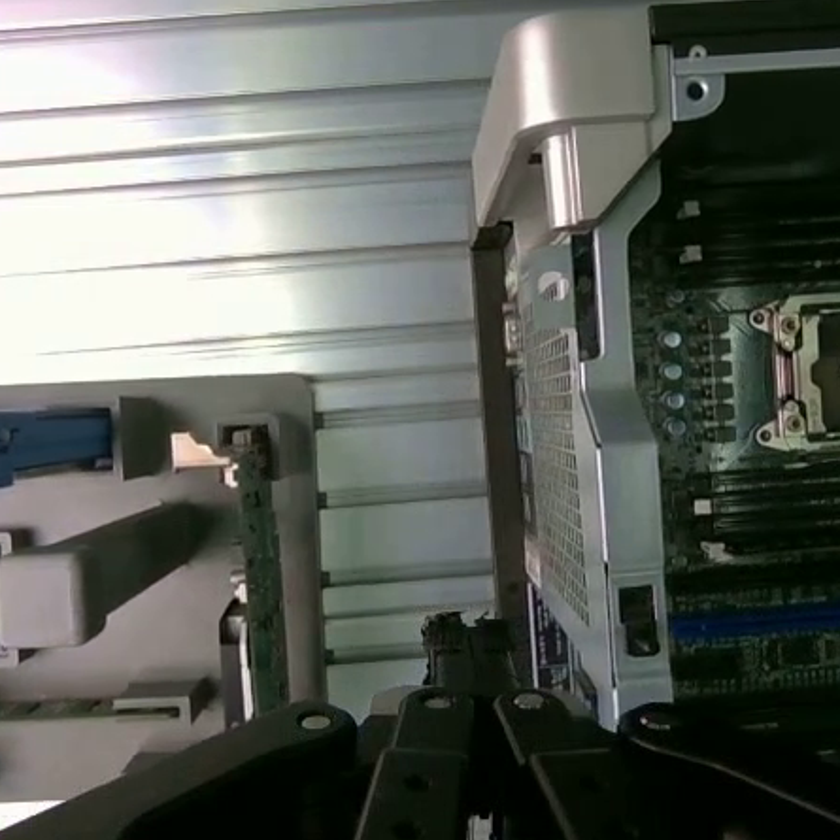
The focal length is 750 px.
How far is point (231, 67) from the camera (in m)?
0.361
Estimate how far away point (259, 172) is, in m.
0.363
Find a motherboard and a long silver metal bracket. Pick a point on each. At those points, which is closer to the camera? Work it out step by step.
Motherboard: pixel (833, 329), depth: about 35.0 cm
Long silver metal bracket: pixel (582, 91), depth: about 20.1 cm
Comparison: 20.1 < 35.0
Closer to the camera: long silver metal bracket
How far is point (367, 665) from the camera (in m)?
0.374
